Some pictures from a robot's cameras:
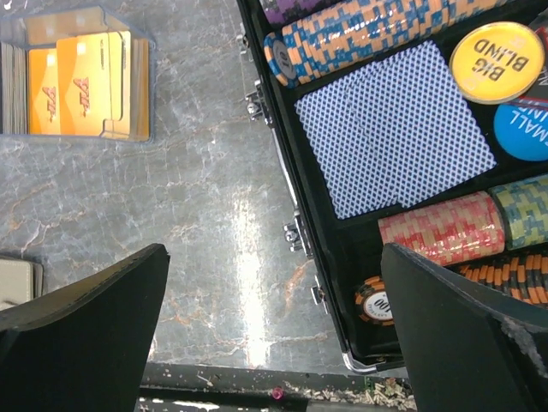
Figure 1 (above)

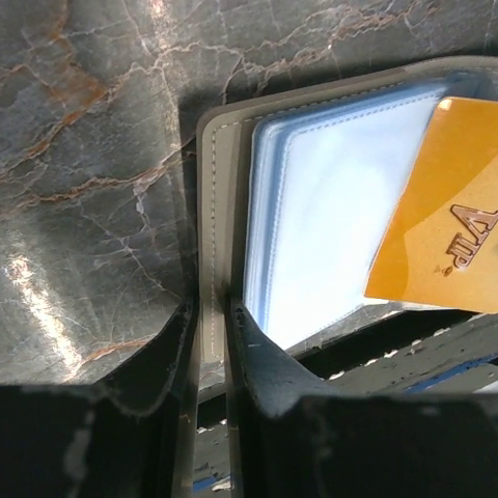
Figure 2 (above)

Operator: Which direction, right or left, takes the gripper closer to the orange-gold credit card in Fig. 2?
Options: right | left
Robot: right
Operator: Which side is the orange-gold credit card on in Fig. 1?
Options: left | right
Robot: left
